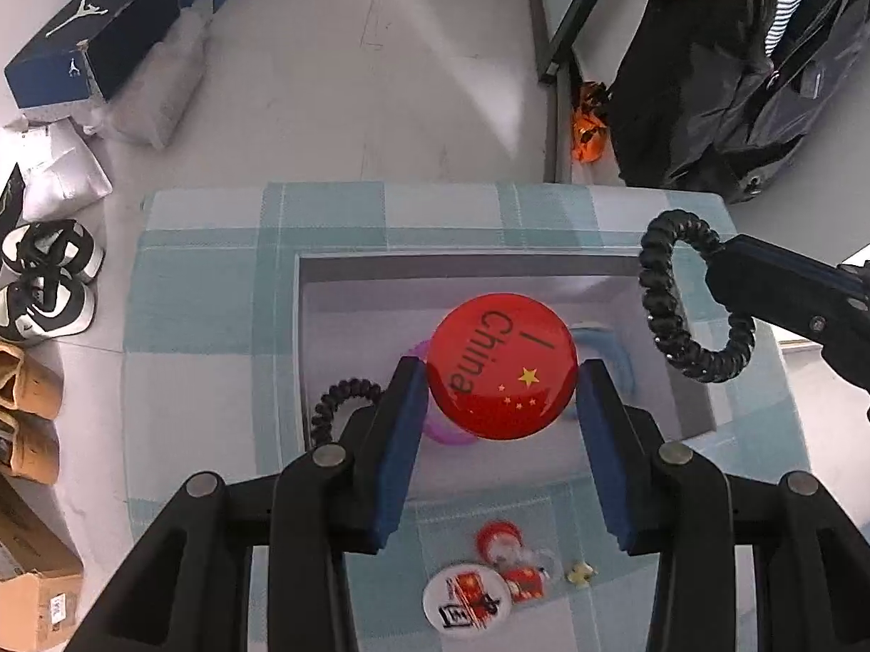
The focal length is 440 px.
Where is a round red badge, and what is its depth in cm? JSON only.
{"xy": [503, 366], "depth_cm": 11.7}
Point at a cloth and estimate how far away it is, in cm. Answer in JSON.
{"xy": [200, 293], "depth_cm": 19.1}
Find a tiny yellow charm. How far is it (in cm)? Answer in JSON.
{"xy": [580, 571], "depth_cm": 18.6}
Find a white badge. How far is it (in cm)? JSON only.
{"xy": [465, 598], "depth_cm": 16.3}
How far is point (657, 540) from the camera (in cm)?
6.2
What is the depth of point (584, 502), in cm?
20.9
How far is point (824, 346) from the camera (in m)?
0.095
